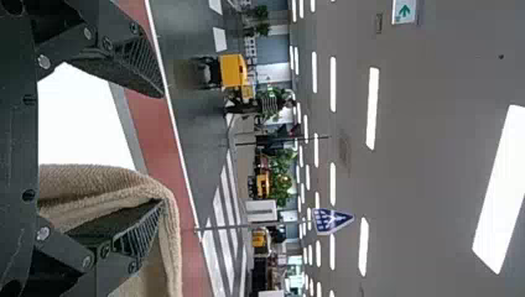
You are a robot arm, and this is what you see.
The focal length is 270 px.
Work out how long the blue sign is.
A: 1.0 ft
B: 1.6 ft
B
